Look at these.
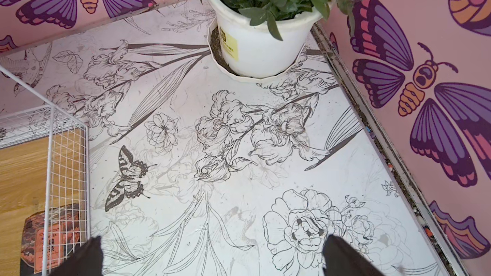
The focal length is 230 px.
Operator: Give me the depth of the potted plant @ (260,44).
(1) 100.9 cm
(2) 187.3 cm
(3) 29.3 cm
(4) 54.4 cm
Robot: 3
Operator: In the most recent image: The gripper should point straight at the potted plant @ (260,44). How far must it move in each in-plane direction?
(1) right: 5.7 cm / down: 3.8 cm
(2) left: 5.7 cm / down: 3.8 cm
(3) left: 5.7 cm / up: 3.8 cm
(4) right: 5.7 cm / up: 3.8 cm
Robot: 4
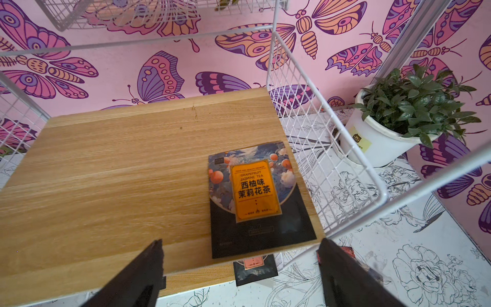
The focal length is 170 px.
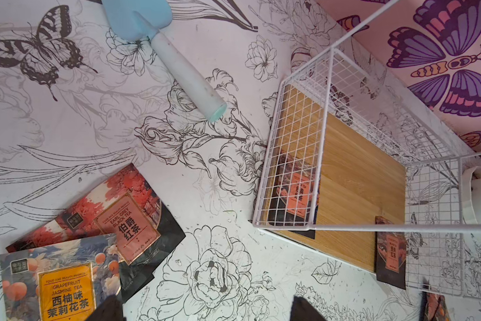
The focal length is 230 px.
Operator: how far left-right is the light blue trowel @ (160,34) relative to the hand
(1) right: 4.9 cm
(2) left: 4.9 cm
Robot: 2
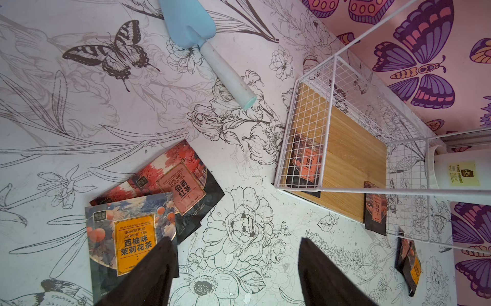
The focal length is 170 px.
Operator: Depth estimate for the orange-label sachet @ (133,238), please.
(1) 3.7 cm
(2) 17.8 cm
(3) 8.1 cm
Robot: 2
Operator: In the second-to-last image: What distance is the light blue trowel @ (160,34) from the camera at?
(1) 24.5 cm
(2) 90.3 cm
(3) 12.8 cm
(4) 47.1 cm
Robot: 1
